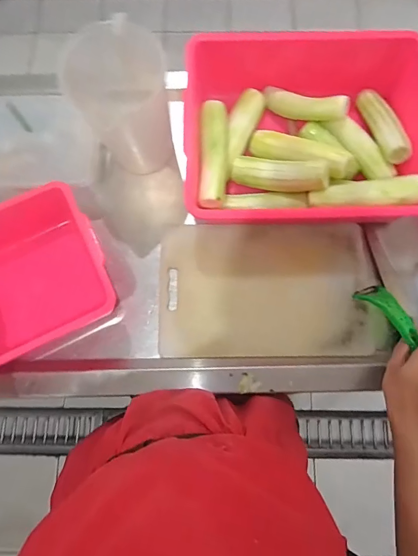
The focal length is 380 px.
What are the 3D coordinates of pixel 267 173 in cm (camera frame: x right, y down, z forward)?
(9.8, -17.4, 62.5)

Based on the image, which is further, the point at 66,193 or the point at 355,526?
the point at 355,526

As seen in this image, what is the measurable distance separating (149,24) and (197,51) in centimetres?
147.8

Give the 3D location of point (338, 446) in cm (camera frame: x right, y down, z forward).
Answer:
(46.4, 60.0, 140.0)

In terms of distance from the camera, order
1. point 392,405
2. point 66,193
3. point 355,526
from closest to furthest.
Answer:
1. point 392,405
2. point 66,193
3. point 355,526

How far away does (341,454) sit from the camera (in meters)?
1.388

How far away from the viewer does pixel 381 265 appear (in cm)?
65.5

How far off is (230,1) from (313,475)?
6.409ft

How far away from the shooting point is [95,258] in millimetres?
584

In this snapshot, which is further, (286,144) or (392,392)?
(286,144)

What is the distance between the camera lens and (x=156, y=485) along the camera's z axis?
1.082ft

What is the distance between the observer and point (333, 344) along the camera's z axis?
0.634 metres

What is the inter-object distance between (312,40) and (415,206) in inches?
13.14

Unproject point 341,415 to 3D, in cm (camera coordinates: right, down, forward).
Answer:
(48.7, 50.3, 143.3)

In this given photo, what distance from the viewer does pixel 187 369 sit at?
2.092ft

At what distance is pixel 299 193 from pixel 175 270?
0.249 m

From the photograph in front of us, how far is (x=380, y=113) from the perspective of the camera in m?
0.643

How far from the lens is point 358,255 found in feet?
2.160

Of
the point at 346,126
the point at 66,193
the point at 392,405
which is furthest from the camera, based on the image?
the point at 346,126

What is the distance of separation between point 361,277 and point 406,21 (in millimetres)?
1773

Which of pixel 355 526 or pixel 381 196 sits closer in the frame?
pixel 381 196

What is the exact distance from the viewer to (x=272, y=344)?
25.17 inches

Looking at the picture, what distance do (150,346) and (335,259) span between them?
34.4 cm
